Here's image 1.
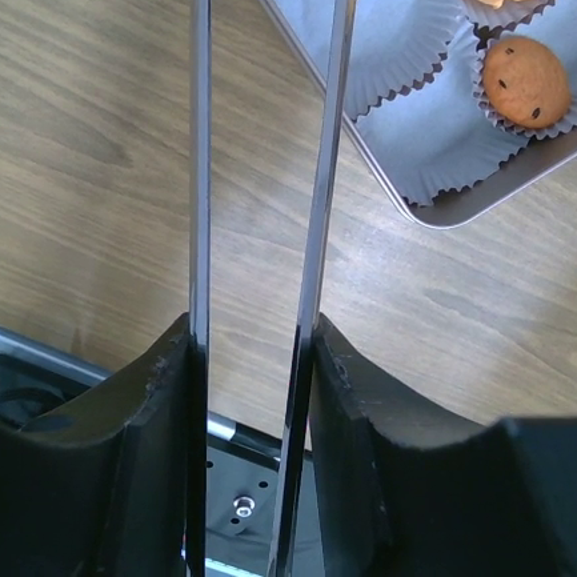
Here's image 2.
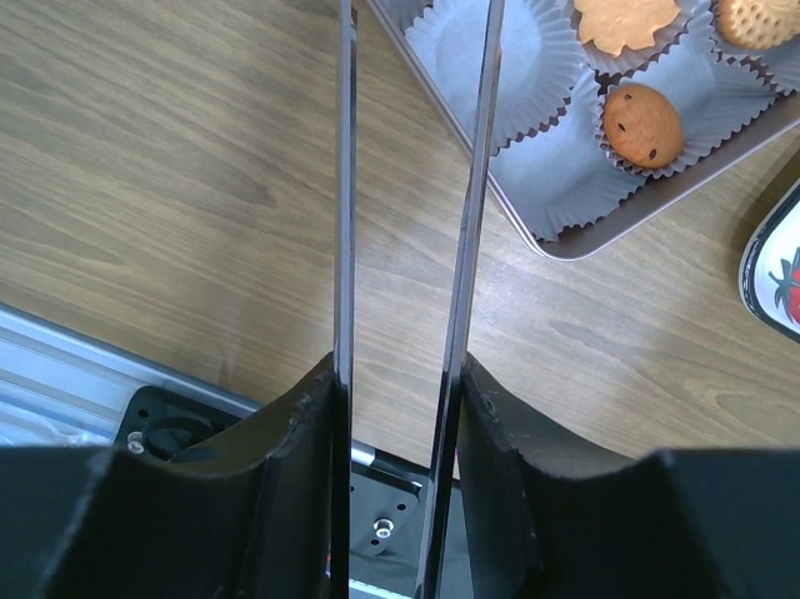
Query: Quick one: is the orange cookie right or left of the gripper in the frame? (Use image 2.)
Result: right
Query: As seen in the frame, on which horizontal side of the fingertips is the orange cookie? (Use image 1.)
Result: right
